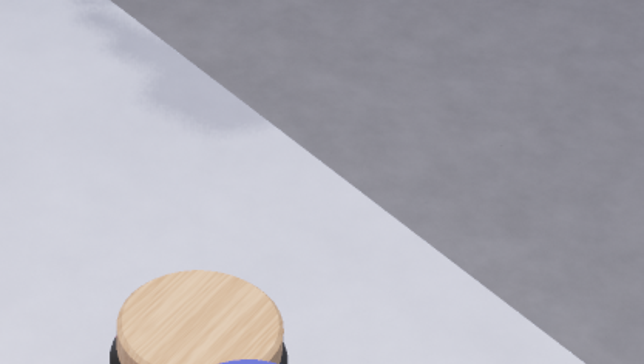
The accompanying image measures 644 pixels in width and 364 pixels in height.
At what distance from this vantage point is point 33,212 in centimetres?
88.9

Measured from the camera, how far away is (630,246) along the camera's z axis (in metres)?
2.190

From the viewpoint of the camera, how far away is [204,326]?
2.223ft

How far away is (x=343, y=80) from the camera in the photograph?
2.439 m

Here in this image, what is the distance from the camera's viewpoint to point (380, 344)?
829 mm

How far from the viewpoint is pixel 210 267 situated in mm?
864
